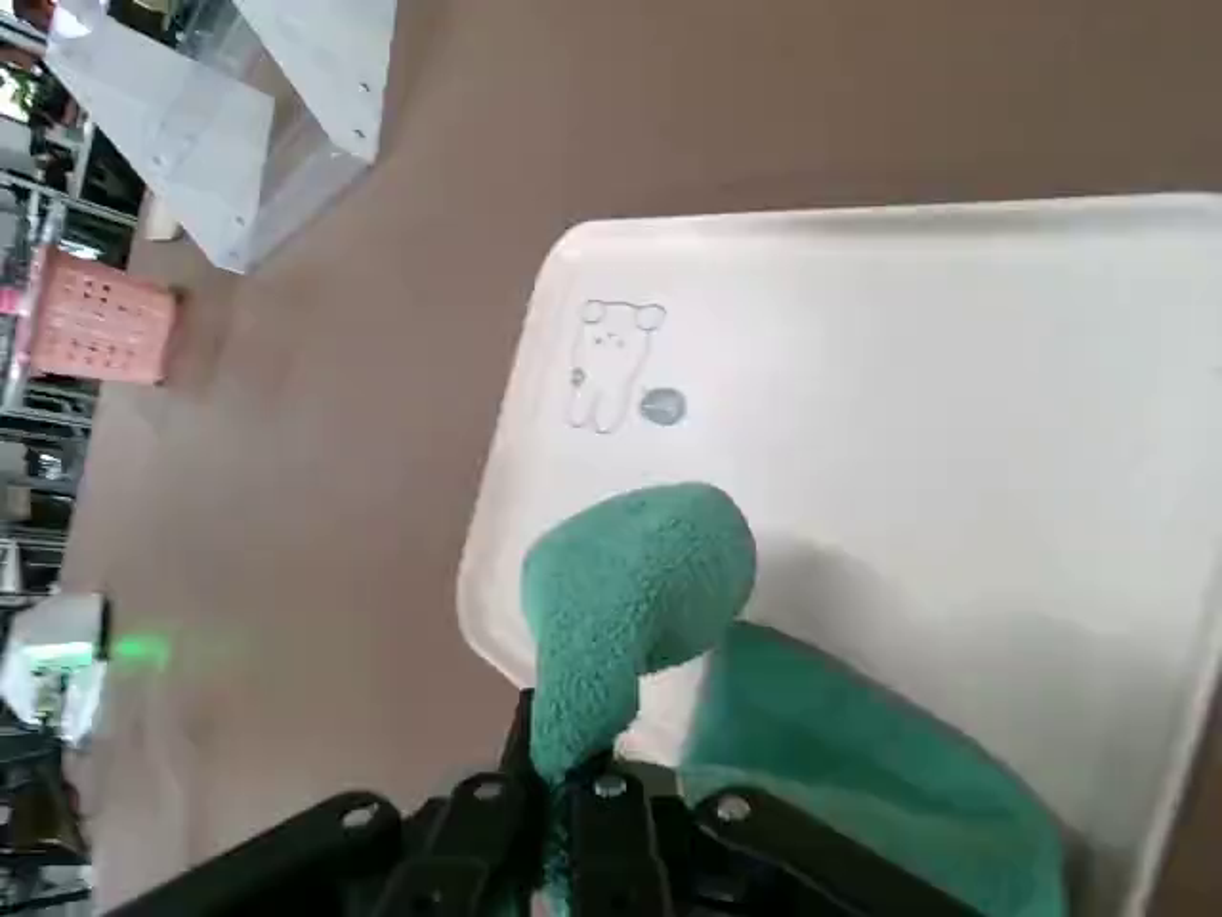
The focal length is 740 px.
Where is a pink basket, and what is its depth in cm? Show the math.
Pixel: (104, 323)
Edges: (93, 377), (114, 268)
Size in pixels = sqrt((114 - 93)^2 + (377 - 268)^2) = 111 px
Real size ≈ 16.1 cm
Distance from the camera = focal length * real size / size in pixels = 740 * 16.1 / 111 = 107.3 cm
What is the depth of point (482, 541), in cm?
39.1
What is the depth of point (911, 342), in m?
0.238
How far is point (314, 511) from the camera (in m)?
0.594
